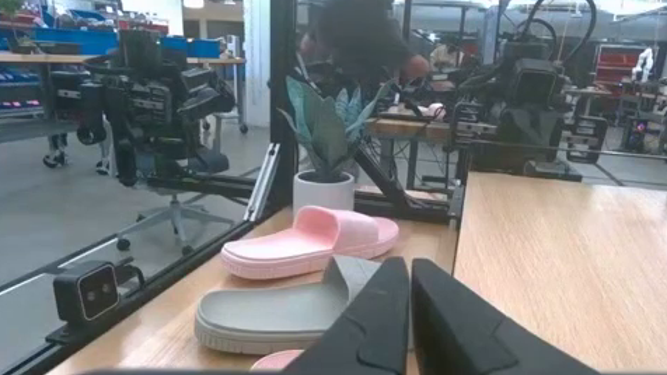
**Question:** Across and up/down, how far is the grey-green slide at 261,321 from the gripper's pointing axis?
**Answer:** To center the grey-green slide at 261,321 on the tool axis, the gripper moves 106 millimetres to the left and 185 millimetres down.

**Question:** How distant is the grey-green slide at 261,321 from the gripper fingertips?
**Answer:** The fingertips are 338 millimetres from the grey-green slide at 261,321.

